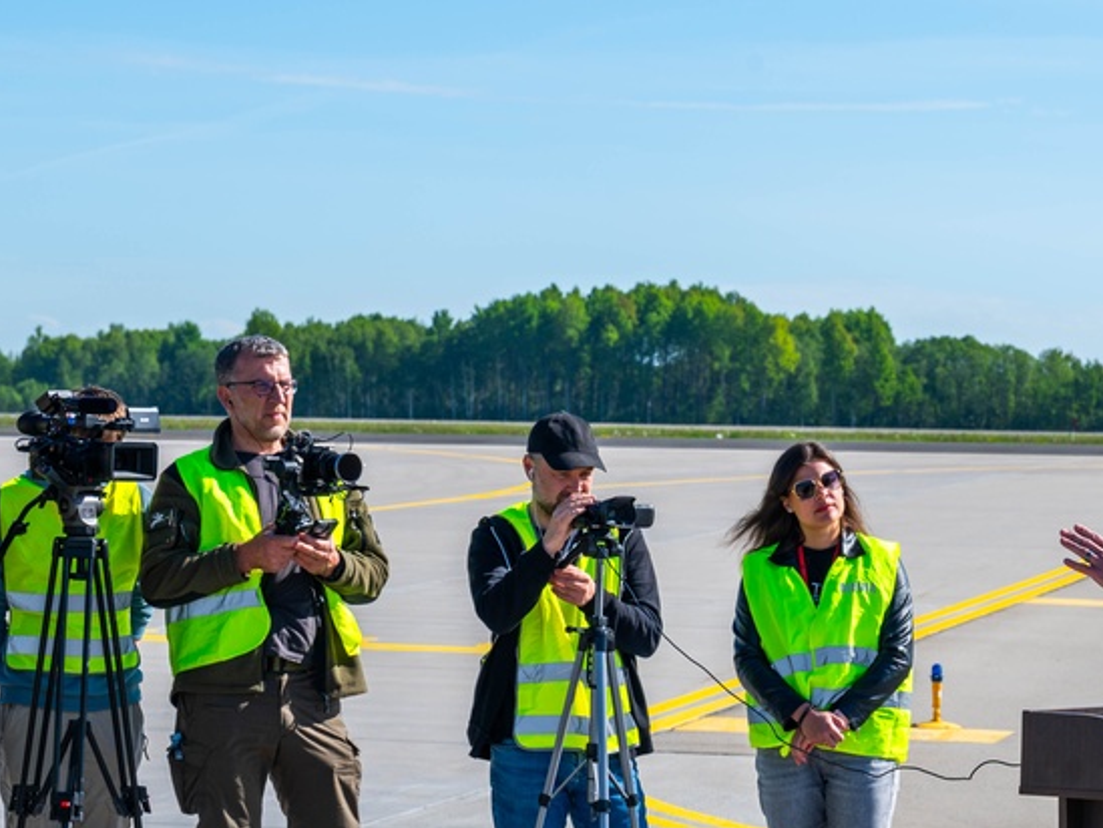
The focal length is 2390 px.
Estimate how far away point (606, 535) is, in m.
7.758
